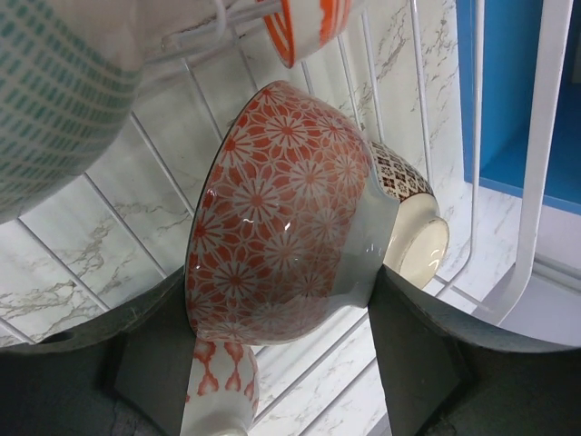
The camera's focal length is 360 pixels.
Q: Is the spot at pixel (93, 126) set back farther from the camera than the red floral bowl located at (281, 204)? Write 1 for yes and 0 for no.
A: 0
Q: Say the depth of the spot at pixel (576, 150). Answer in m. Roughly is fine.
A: About 0.34 metres.
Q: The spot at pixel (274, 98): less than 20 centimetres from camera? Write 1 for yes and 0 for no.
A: 1
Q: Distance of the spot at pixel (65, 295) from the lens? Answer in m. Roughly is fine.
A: Depth: 0.18 metres.
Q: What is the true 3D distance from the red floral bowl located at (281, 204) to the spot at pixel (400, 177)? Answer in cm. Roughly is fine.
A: Best guess: 13 centimetres.
